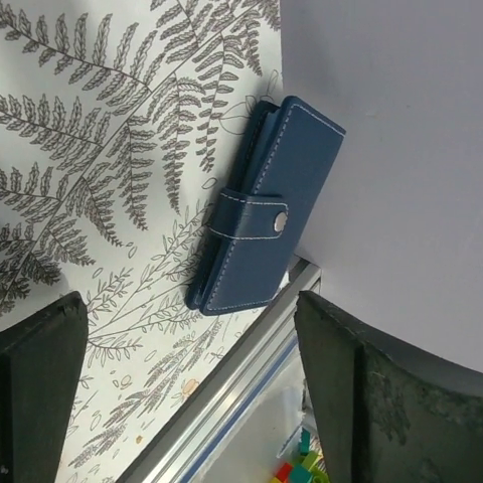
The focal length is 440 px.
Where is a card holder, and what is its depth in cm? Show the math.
Location: (265, 201)
Opposite edges: (215, 314), (307, 104)
Apparent span = sqrt((307 - 215)**2 + (314 - 104)**2) = 229 px
Actual span ~ 10.5 cm
Depth = focal length * actual span / apparent span = 440 * 10.5 / 229 = 20.2 cm
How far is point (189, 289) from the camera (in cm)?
21.7
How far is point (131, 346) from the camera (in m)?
0.201
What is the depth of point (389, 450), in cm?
7.9
